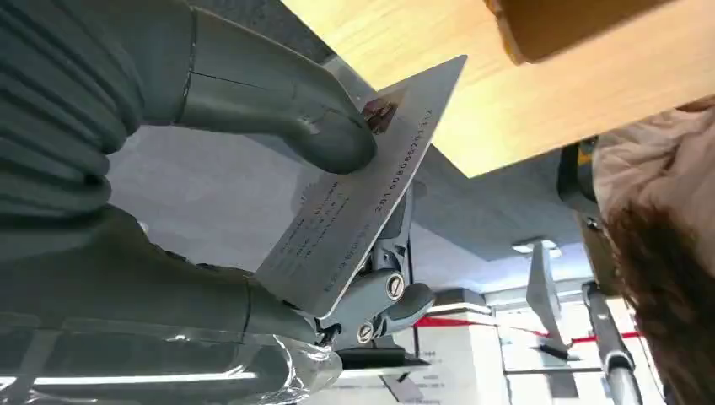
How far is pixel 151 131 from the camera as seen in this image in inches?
67.24

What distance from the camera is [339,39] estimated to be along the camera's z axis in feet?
1.152

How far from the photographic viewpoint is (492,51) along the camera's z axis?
1.215 feet

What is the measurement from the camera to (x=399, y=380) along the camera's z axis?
1935 millimetres

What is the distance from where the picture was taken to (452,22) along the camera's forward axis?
1.108ft

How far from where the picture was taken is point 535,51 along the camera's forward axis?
0.658 feet

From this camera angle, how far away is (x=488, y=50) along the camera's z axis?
369 mm

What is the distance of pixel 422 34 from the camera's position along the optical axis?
0.348 m
